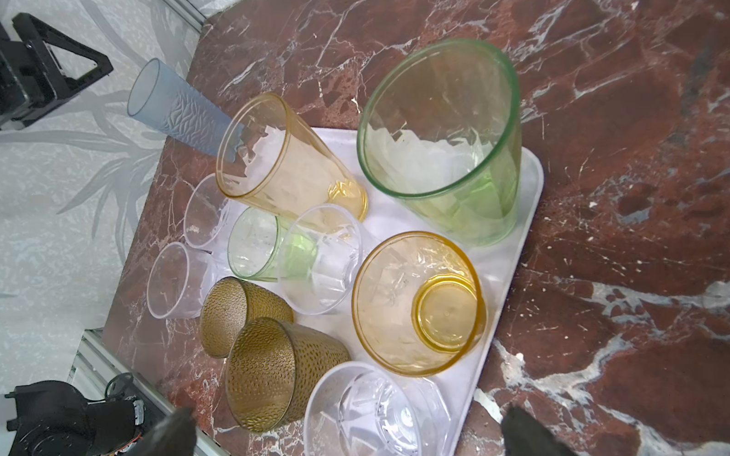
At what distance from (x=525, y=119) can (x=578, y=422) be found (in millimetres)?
224

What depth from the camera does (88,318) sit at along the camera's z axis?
627 millimetres

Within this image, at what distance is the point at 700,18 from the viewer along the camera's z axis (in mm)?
246

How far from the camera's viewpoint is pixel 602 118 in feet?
0.846

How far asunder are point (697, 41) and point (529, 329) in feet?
0.740

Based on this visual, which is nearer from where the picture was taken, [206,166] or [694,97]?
[694,97]

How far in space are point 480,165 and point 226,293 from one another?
26.8 cm

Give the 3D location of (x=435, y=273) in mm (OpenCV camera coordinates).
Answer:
(61, 38, 274)

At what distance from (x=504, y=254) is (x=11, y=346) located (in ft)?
2.811

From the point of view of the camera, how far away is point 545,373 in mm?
225

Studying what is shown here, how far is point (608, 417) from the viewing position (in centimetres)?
20.3

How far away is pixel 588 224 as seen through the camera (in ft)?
0.790

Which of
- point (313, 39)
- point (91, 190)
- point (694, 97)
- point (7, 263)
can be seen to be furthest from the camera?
point (91, 190)

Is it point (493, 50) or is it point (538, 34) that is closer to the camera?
point (493, 50)

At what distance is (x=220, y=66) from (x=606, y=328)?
2.342 feet

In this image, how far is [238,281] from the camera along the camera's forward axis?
295mm

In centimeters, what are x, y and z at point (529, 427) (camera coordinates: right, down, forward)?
(4.4, 5.0, 8.4)

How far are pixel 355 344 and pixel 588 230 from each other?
0.700 ft

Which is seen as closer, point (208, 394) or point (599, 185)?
point (599, 185)

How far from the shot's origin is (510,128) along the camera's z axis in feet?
0.465

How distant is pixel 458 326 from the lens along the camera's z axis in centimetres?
25.6

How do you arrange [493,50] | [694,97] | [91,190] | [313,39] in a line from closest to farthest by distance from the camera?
[493,50]
[694,97]
[313,39]
[91,190]

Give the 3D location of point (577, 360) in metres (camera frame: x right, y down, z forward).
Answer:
(0.146, 0.086, 0.219)
